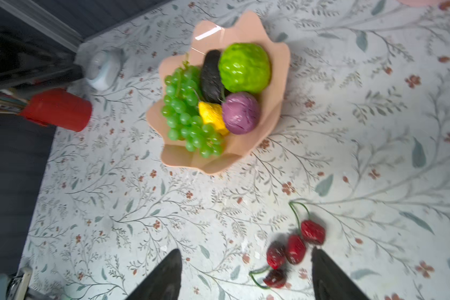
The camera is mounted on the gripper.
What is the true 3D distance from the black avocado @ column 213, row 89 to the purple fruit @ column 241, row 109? 7.9 centimetres
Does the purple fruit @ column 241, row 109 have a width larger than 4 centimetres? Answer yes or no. yes
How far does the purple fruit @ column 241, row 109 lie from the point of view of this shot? 24.6 centimetres
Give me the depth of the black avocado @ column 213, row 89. 29.2 centimetres
